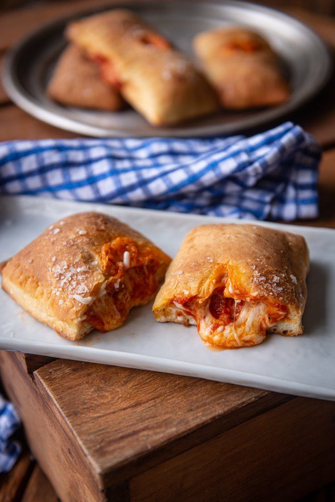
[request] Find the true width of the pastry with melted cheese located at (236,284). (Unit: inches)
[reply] The real width of the pastry with melted cheese located at (236,284) is roughly 3.7in.
